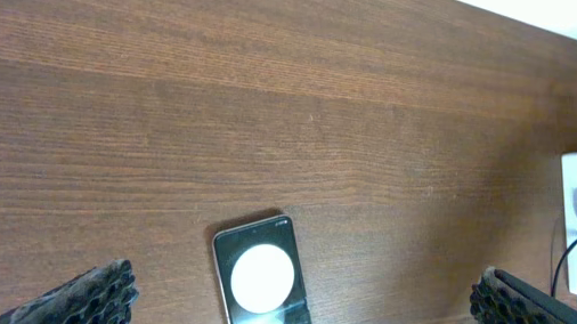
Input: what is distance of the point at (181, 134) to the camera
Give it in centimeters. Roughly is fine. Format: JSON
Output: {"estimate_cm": 31}
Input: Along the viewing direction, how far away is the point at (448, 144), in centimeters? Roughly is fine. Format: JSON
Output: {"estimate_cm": 43}
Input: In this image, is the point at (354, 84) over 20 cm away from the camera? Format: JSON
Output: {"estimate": true}
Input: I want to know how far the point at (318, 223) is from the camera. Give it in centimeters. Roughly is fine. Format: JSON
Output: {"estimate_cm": 35}
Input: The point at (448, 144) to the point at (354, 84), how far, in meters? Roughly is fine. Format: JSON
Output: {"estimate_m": 0.15}
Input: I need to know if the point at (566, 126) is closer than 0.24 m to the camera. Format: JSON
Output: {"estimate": false}
